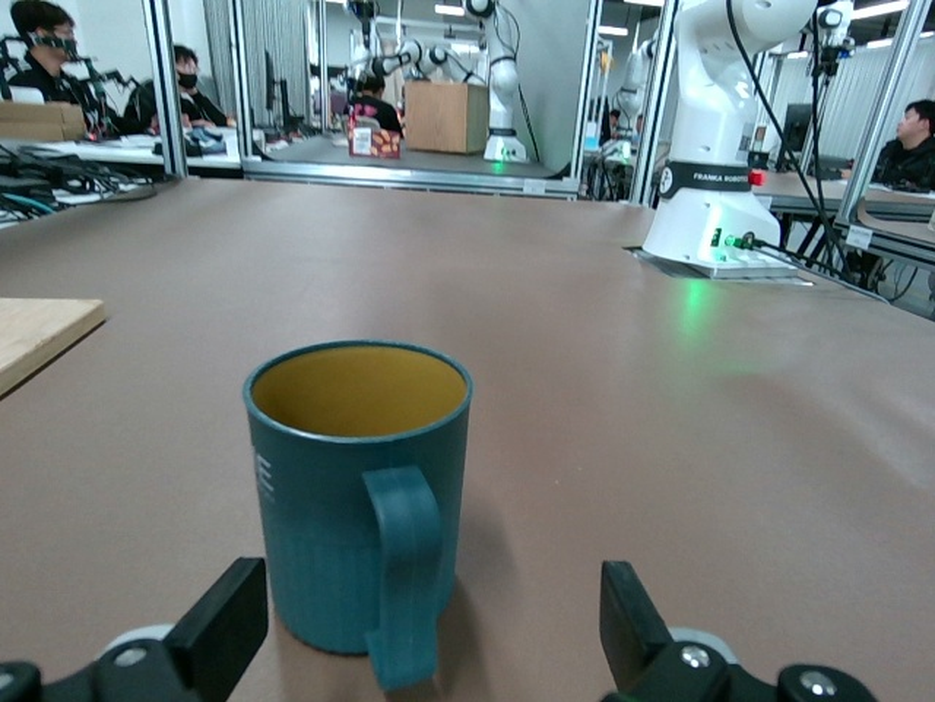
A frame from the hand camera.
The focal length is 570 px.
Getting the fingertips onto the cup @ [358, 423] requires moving 3.8 cm to the left, 2.7 cm up and 8.1 cm forward.
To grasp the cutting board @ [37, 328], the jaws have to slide left.
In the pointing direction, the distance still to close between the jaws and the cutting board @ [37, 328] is 26.9 cm.
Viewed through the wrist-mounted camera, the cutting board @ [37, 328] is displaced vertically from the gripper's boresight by 6.1 cm up.
